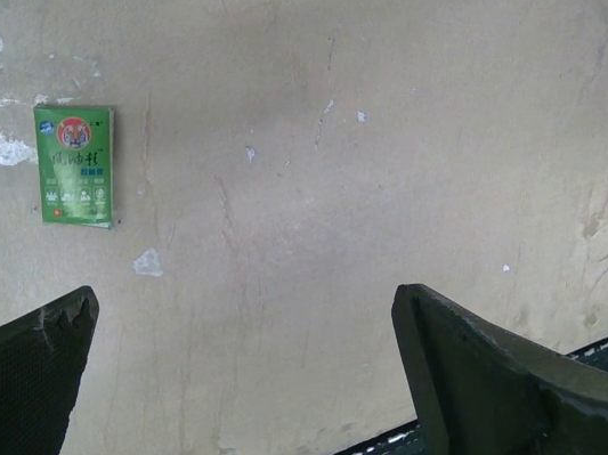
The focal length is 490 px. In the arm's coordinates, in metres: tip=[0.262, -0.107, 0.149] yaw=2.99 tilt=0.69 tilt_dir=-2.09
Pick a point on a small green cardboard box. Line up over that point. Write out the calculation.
Small green cardboard box: at (75, 128)
Where the gripper would land: (195, 211)
Gap right in the image ≈ -0.058 m
Gap up in the image ≈ 0.048 m
Image right, in the arm's axes = (cos(yaw), sin(yaw)) = (cos(2.99), sin(2.99)) = (-0.989, 0.151)
Image up, in the arm's axes = (-sin(yaw), cos(yaw)) = (-0.151, -0.989)
Move = gap right × image right + gap up × image up = -0.058 × (-0.989, 0.151) + 0.048 × (-0.151, -0.989) = (0.050, -0.056) m
Goal = tip + move = (0.262, -0.107) + (0.050, -0.056) = (0.312, -0.163) m
Distance to move = √(0.050² + (-0.056)²) = 0.075 m
Lined up before moving (within 0.02 m)? 0.075 ≥ 0.02, so no
